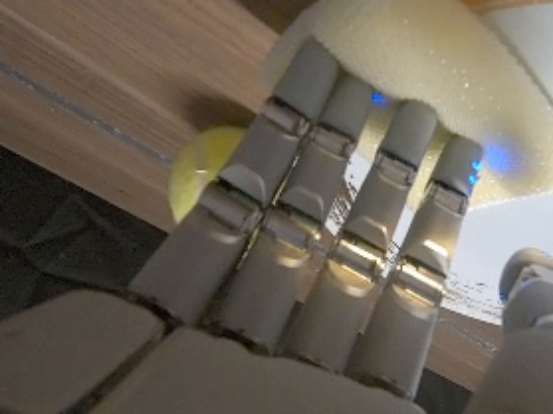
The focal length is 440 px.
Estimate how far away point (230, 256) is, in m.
0.099
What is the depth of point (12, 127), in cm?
27.9
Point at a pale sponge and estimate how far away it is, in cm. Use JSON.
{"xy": [456, 70], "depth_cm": 11.4}
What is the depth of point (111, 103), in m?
0.211
